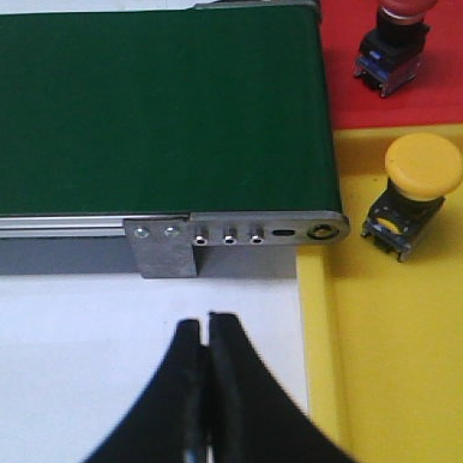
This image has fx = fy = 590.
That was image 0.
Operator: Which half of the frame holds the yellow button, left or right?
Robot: Right.
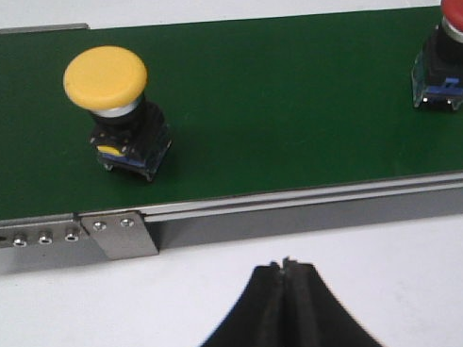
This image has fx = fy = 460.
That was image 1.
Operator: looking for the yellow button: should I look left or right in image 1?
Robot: Left.
